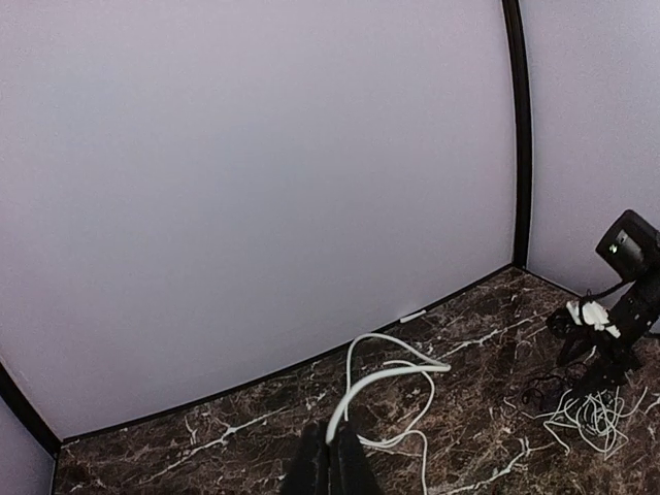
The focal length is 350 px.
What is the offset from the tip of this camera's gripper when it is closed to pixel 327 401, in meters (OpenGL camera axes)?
(0.007, -0.198, -0.455)

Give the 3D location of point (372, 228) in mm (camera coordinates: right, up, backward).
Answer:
(94, 37, -647)

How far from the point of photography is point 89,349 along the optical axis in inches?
19.52

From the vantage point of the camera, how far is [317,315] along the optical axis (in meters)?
0.658

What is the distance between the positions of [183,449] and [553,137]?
0.975m

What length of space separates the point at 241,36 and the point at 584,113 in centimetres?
68.5

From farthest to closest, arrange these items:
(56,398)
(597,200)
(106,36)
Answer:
1. (597,200)
2. (56,398)
3. (106,36)

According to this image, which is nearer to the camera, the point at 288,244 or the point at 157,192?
the point at 157,192

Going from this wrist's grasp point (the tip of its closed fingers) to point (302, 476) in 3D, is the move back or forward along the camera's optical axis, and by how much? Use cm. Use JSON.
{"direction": "back", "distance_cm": 2.7}

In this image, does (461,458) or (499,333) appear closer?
(461,458)

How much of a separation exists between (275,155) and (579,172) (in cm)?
65.2

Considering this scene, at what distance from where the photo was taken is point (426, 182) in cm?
66.5

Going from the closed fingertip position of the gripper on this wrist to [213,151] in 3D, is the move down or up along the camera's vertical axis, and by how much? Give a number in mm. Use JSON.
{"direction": "up", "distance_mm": 198}

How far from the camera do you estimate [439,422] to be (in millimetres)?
466

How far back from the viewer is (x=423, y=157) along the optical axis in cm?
64.5

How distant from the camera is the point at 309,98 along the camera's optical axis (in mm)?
522

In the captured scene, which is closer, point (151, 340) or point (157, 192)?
point (157, 192)

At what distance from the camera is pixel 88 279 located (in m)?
0.466

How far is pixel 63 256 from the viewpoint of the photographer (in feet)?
1.442

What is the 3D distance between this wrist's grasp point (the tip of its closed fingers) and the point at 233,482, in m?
0.451

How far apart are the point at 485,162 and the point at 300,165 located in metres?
0.435

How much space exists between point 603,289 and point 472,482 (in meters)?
0.576

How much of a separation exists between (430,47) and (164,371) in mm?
773

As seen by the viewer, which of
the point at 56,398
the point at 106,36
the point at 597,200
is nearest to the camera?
the point at 106,36

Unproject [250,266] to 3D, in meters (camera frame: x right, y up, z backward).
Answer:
(-0.117, -0.029, -0.572)

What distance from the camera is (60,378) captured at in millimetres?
485

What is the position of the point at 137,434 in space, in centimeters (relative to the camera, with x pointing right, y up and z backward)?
(-32.7, -33.0, -51.2)
